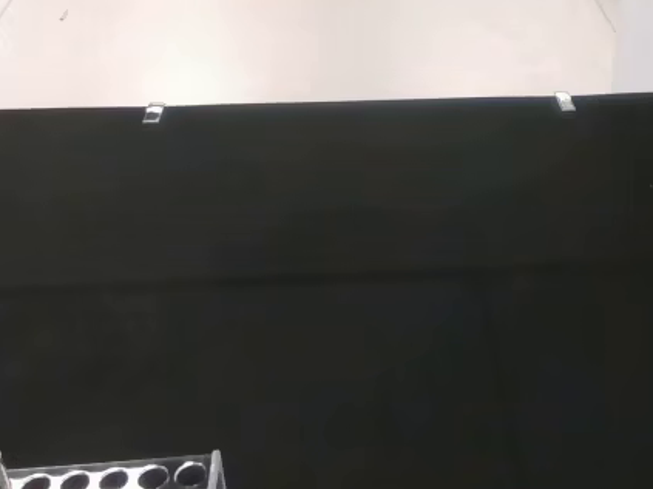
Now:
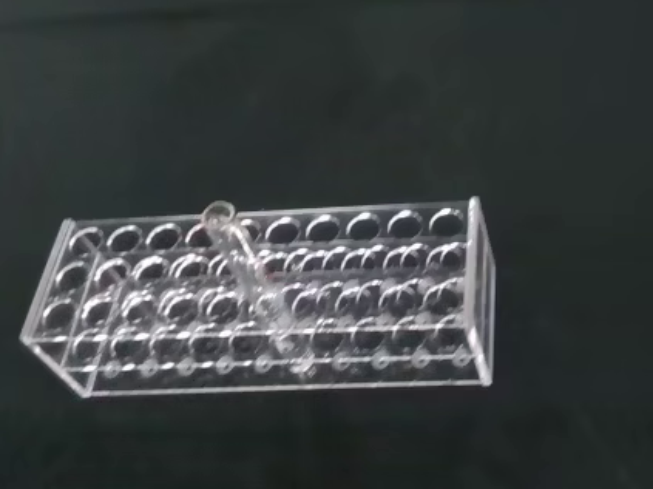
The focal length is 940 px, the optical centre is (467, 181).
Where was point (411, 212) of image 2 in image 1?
[157, 465]
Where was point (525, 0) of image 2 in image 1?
[272, 291]
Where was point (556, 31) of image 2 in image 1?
[297, 317]
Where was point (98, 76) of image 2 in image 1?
out of view
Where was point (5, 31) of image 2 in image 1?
out of view
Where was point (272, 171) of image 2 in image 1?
[23, 440]
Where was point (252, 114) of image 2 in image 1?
[7, 388]
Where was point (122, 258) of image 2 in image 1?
out of view
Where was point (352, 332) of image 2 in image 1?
out of view
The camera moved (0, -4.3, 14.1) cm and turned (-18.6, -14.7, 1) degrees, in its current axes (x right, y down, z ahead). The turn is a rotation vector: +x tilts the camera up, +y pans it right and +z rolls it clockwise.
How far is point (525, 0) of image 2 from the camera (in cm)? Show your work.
In image 1: (272, 291)
Lens distortion: small
Without the rotation = (272, 291) rotated by (18.6, 14.7, -1) degrees = (516, -17)
Parallax in y = -17 - 0 = -17 px
Pixels from centre = -17 - 181 = -198 px
Depth = (focal length * move down - pixels from centre * move ahead) / parallax = (940 * (-4.3) - (-198) * 14.1) / (-17) = (-4042 - (-2791.8)) / (-17) = -1250.2 / (-17) = 73.5 cm
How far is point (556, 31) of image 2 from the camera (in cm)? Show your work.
In image 1: (297, 317)
Lens distortion: small
Without the rotation = (297, 317) rotated by (18.6, 14.7, -1) degrees = (542, 8)
Parallax in y = 8 - 31 = -23 px
Pixels from centre = 8 - 181 = -173 px
Depth = (focal length * move down - pixels from centre * move ahead) / parallax = (940 * (-4.3) - (-173) * 14.1) / (-23) = (-4042 - (-2439.3)) / (-23) = -1602.7 / (-23) = 69.7 cm
